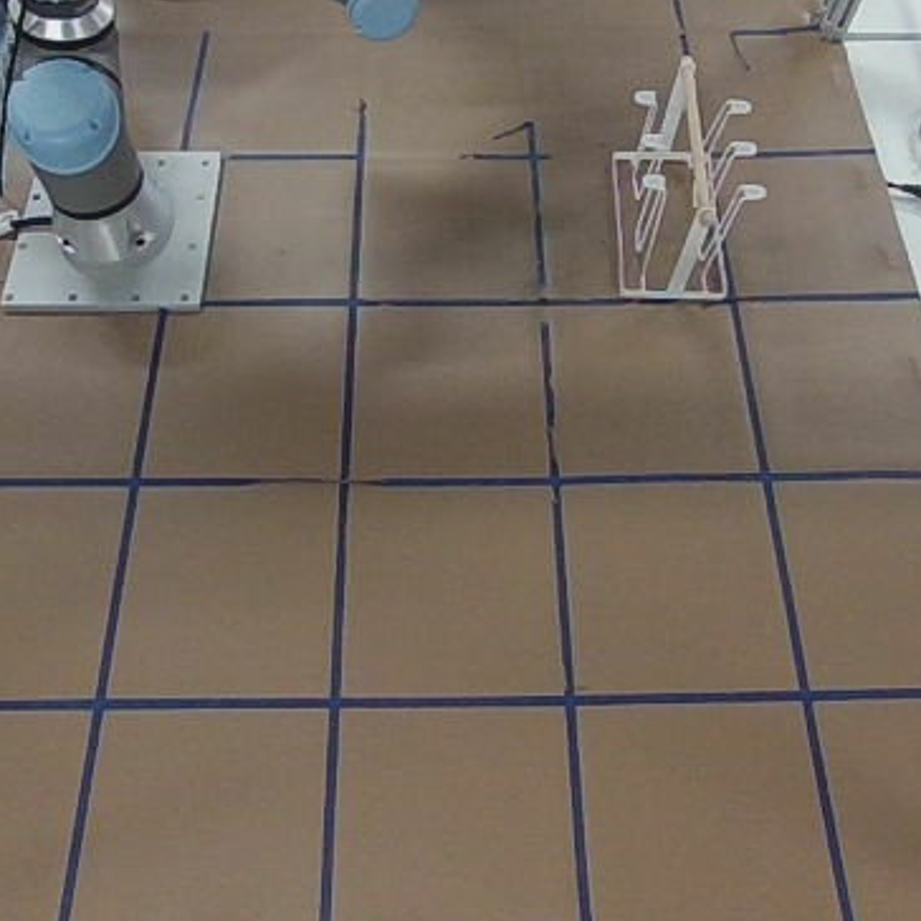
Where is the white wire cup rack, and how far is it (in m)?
(674, 206), 1.244 m
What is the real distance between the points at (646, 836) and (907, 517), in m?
0.447
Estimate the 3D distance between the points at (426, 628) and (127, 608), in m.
0.318
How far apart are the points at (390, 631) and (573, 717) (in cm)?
20.4
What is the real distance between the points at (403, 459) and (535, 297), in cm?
27.2
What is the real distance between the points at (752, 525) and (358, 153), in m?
0.710
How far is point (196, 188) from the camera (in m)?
1.256
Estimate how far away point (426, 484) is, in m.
1.057
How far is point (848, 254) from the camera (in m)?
1.209
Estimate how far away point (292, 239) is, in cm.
122.8
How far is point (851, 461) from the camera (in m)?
1.067
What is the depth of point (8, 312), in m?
1.179
